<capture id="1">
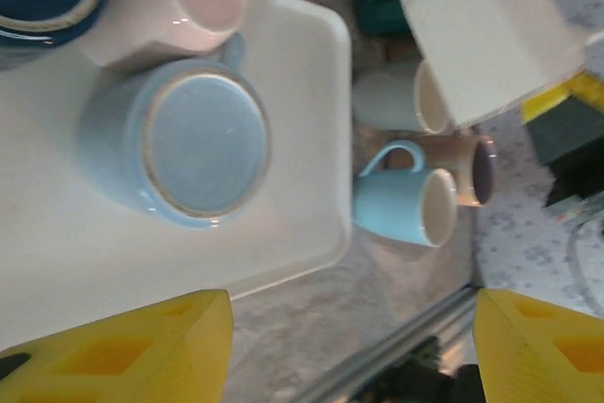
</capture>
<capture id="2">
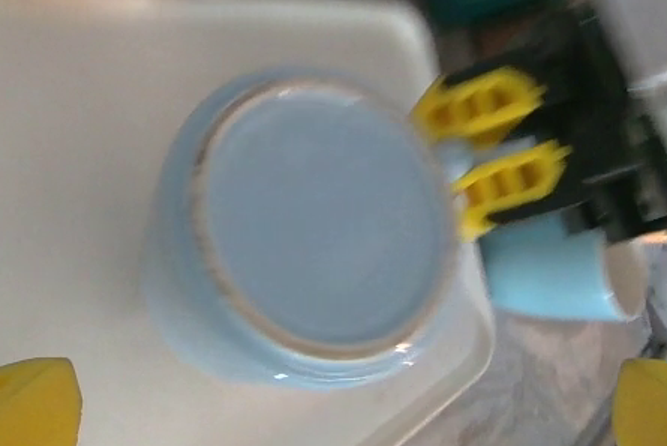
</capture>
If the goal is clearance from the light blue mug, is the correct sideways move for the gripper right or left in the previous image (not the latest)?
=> right
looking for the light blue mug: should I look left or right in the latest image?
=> right
